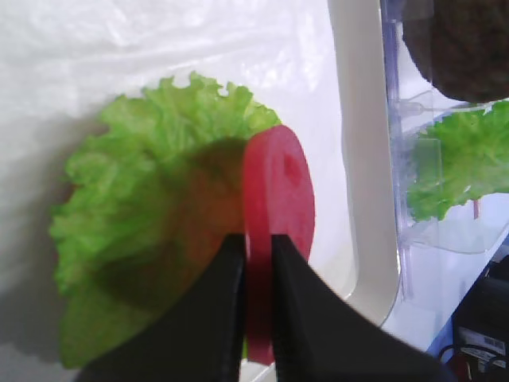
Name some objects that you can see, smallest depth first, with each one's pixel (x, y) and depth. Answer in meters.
1. white paper sheet: [61, 61], 0.124 m
2. green lettuce leaf: [153, 192], 0.128 m
3. brown burger patty: [463, 49], 0.248 m
4. clear plastic container: [422, 38], 0.262 m
5. green lettuce leaf: [463, 157], 0.284 m

